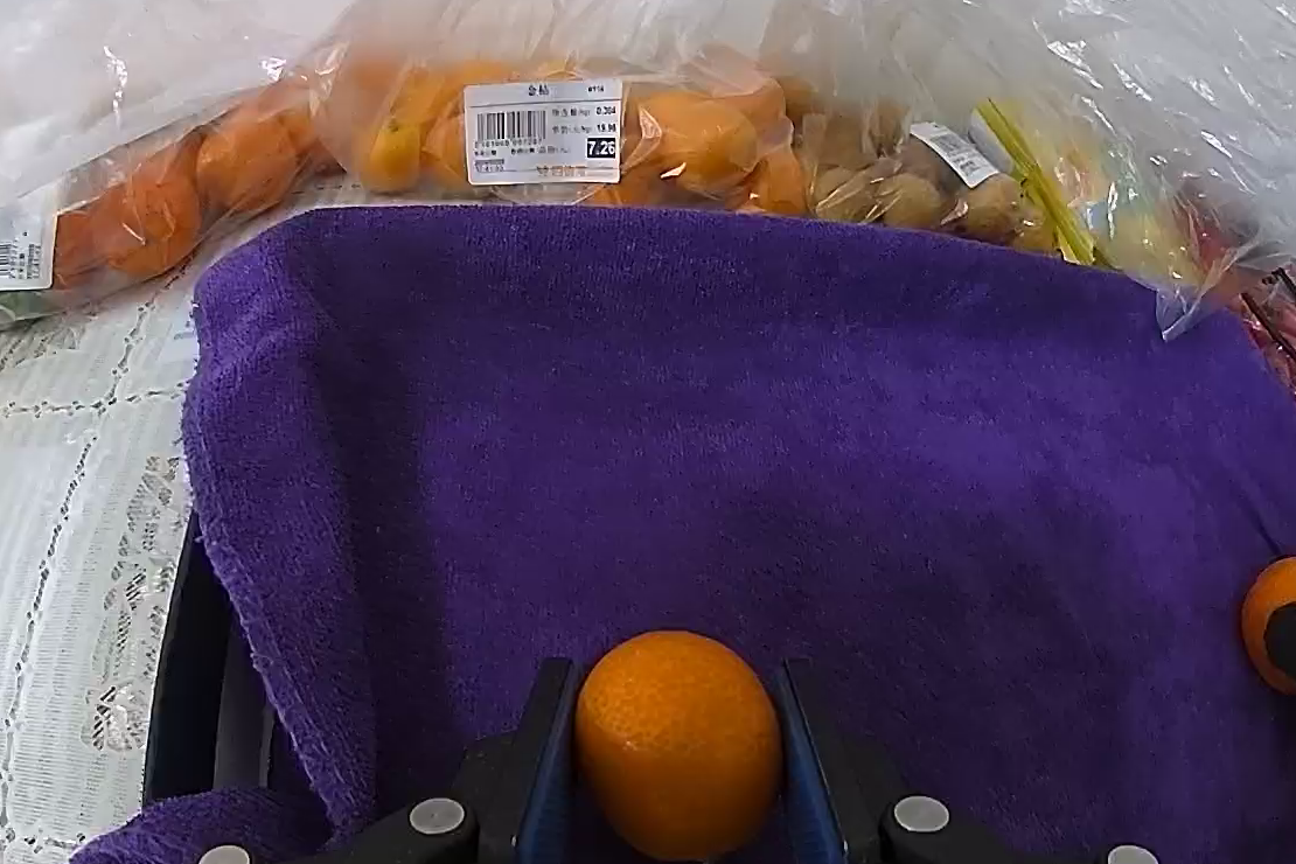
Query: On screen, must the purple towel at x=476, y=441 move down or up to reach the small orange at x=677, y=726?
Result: down
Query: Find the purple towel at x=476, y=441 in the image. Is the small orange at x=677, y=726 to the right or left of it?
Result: right
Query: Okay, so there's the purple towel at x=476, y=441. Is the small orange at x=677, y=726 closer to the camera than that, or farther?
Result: closer
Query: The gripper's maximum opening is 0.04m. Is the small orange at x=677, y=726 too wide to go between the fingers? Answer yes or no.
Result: no
